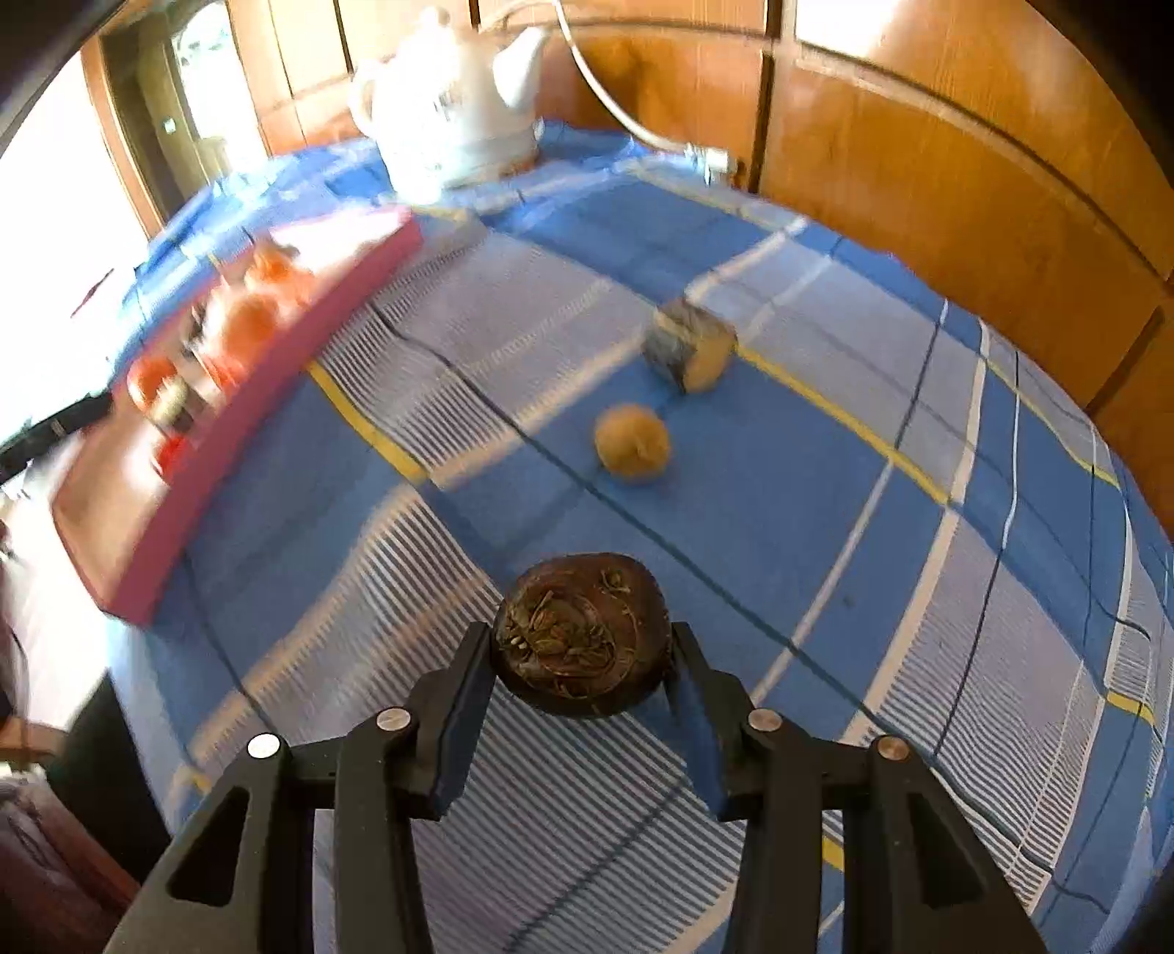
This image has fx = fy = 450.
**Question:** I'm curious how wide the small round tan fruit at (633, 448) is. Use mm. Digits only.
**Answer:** 27

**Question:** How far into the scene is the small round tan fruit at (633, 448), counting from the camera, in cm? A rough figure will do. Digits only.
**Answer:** 16

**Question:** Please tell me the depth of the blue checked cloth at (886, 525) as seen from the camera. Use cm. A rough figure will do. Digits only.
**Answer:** 16

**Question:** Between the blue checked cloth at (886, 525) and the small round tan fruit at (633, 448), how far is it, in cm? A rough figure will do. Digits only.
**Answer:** 11

